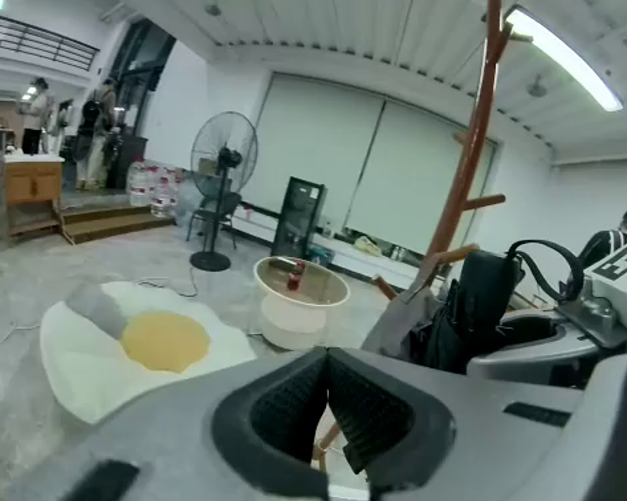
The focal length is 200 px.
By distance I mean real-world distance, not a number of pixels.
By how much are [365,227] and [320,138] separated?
1464mm

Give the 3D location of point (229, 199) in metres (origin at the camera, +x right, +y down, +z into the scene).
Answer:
(-0.981, -0.595, 2.238)

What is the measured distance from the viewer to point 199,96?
2668 millimetres

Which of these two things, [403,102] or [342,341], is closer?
[342,341]

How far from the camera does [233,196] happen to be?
2.286 meters

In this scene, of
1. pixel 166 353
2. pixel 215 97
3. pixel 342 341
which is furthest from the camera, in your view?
pixel 215 97

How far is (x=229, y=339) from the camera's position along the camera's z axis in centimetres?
90.7

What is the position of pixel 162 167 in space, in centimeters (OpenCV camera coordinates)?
(-231.4, -124.9, 255.3)

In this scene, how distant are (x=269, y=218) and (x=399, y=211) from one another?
189.5 centimetres

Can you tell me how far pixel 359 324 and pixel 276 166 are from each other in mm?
2476

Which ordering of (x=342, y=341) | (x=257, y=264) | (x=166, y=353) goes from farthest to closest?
(x=342, y=341)
(x=257, y=264)
(x=166, y=353)

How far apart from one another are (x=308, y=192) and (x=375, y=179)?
3.882 feet

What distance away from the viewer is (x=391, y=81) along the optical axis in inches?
81.97

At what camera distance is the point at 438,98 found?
79.09 inches

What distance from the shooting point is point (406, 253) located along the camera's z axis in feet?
9.289

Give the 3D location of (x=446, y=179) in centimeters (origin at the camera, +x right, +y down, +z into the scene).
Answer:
(189.6, -102.7, 245.4)

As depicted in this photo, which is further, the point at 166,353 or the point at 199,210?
the point at 199,210

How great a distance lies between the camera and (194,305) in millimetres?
1057

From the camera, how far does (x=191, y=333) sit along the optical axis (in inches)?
33.02

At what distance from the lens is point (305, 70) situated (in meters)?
2.309

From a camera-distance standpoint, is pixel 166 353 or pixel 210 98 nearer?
pixel 166 353

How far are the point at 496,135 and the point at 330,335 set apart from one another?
3368mm

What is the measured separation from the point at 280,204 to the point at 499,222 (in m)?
3.301
